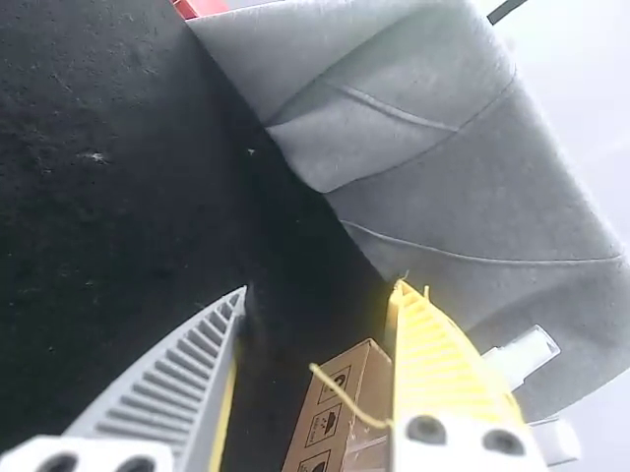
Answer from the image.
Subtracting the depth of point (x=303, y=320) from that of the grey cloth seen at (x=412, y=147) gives 6 centimeters.
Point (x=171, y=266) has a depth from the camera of 27 centimeters.
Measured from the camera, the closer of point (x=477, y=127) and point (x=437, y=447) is point (x=437, y=447).
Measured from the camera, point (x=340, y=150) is 42 centimeters away.
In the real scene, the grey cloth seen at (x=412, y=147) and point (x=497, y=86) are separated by 8 centimeters, point to point.
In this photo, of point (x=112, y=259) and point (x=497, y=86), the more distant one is point (x=497, y=86).
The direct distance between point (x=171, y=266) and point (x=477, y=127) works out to 26 centimeters.
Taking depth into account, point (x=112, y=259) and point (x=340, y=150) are 24 centimeters apart.
